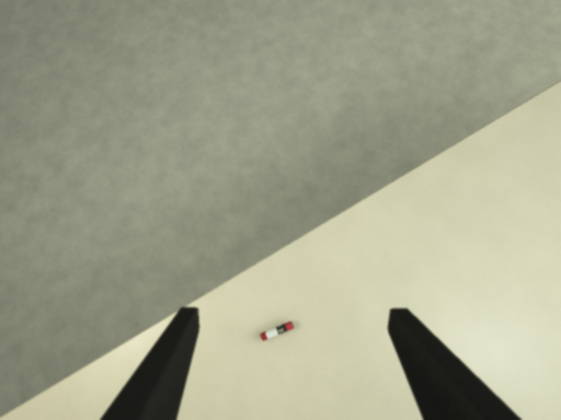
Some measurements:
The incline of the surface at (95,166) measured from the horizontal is 0°.
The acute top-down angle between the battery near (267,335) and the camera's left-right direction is 21°.
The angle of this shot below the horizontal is 73°.
